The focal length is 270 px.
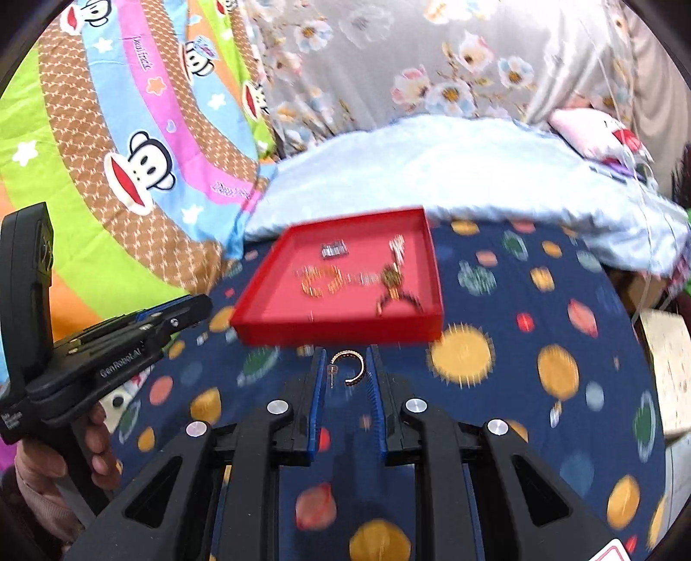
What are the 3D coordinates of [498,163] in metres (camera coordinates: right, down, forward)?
(0.393, -0.329, 0.559)

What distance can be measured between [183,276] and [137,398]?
241 millimetres

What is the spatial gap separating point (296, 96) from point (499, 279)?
1.167 meters

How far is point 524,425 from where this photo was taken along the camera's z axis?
0.558ft

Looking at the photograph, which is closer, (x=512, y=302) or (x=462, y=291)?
(x=512, y=302)

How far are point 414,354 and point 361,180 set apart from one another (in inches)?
18.72

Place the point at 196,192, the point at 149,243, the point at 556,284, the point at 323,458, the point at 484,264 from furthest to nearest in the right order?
the point at 196,192 > the point at 149,243 > the point at 484,264 > the point at 556,284 > the point at 323,458

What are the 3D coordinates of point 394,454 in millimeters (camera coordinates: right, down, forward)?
(13, 43, 60)

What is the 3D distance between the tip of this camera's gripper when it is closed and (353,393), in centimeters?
13.1

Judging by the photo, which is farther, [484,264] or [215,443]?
[484,264]

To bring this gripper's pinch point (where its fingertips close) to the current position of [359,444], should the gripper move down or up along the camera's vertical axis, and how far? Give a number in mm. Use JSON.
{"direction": "down", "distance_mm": 97}

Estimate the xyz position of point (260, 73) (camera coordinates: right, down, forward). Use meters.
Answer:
(-0.365, -0.910, 0.803)

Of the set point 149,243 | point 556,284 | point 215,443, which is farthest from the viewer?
point 149,243

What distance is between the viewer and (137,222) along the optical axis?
413 millimetres

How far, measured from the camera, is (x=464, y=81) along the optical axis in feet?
2.508

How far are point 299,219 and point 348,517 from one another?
0.487m

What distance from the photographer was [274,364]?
0.295 meters

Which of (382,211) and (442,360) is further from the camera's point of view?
(382,211)

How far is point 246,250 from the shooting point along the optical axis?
0.566 m

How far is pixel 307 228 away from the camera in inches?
18.34

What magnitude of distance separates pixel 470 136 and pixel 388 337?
90.7 cm

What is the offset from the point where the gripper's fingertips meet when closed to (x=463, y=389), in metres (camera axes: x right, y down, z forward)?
(0.106, 0.055, 0.088)

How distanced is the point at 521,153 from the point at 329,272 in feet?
2.386

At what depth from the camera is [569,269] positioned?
0.939ft

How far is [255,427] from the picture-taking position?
0.214ft

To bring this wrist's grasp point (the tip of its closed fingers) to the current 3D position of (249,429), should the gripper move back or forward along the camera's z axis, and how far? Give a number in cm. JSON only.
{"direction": "back", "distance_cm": 6.5}

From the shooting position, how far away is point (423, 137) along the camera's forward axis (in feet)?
2.823
